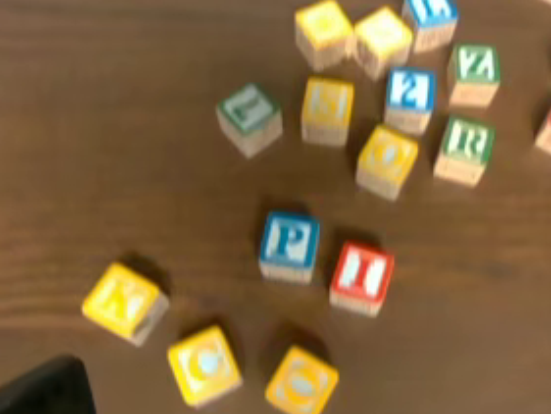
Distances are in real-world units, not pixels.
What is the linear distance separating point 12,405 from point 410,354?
0.316 metres

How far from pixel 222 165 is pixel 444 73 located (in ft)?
0.554

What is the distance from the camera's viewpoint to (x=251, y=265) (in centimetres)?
40.1

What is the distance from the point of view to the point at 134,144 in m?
0.435

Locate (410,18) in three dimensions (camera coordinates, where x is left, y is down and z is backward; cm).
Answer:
(-9.4, -13.2, -43.2)

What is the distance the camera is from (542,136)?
0.404 meters

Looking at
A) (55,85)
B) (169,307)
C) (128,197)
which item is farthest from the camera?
(55,85)

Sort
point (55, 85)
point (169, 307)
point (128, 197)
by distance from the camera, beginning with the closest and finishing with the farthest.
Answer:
point (169, 307) < point (128, 197) < point (55, 85)

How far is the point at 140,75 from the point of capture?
1.486 ft

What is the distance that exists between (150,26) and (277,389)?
0.269 meters

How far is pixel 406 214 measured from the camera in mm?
406

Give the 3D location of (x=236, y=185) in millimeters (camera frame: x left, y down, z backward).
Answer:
(23, -14, -420)

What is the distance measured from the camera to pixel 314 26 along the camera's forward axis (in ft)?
1.390

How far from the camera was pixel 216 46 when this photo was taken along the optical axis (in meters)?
0.459

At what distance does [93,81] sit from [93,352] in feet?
0.589

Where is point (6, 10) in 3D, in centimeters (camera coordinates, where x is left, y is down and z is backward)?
(18.5, -13.8, -47.7)

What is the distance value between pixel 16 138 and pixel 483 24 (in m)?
0.332

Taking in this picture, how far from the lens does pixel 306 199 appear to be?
0.414 meters

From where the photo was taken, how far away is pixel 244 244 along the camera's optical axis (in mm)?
406

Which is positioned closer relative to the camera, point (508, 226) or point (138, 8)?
point (508, 226)

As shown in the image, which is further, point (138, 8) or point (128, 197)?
point (138, 8)

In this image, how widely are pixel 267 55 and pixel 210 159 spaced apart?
88mm

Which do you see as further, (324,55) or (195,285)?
(324,55)
